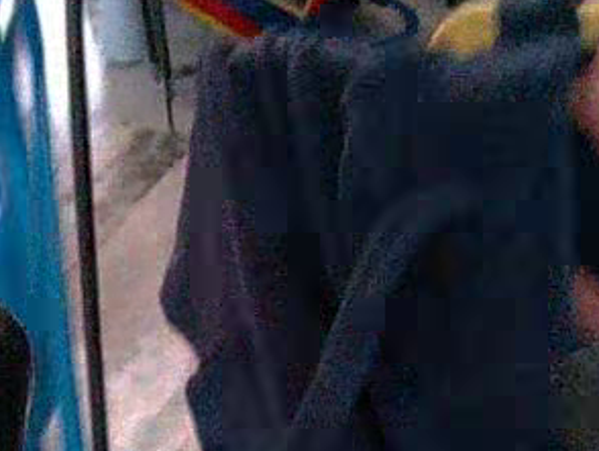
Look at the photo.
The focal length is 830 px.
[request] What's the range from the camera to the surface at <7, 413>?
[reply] 0.087 metres
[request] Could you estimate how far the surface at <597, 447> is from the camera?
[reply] 0.094 metres
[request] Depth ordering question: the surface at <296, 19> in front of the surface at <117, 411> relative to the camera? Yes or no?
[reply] no
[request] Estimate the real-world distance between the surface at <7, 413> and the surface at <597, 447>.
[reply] 0.066 metres
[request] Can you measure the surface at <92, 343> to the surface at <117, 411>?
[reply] 0.193 metres
